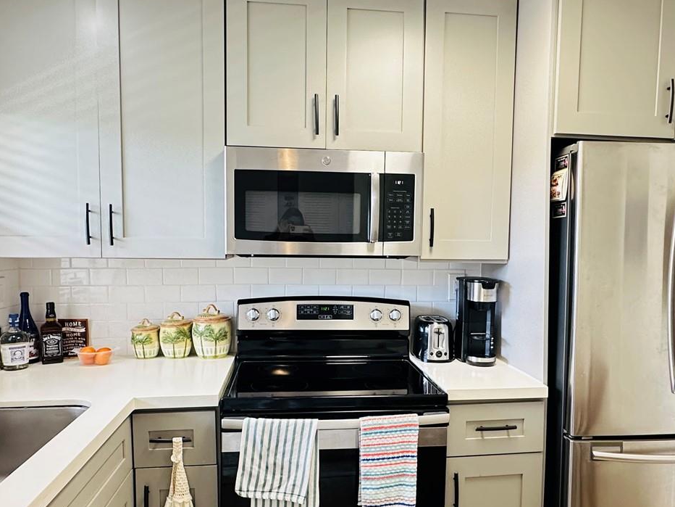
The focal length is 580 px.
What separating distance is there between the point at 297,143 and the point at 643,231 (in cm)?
132

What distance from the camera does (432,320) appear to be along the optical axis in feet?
8.14

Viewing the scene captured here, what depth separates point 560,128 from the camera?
7.08 feet

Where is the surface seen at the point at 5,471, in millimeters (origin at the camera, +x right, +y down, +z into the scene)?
(-1007, 664, 1691)

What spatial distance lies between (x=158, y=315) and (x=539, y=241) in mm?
1644

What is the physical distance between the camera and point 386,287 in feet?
8.79

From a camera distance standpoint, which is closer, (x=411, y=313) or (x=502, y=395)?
(x=502, y=395)

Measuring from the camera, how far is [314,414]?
1.89 m

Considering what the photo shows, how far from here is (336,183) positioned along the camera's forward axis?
228 centimetres

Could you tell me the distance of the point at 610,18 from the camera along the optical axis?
2195 millimetres

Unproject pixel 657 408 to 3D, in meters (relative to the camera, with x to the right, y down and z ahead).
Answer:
(1.17, 0.57, 2.03)

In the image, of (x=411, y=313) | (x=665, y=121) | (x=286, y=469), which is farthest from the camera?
(x=411, y=313)

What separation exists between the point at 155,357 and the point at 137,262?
1.41 feet

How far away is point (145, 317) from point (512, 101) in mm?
1830

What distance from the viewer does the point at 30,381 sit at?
206cm

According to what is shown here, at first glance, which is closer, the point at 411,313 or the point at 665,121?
the point at 665,121

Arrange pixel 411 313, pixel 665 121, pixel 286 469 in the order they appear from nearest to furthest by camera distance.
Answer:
pixel 286 469 < pixel 665 121 < pixel 411 313

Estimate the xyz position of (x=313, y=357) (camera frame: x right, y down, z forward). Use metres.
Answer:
(-0.10, 0.46, 2.49)

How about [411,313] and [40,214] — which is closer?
[40,214]

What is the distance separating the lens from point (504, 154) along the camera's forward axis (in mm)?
2460

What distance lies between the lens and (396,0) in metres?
2.41

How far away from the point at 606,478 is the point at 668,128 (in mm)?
1323

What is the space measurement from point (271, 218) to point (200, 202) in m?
0.31
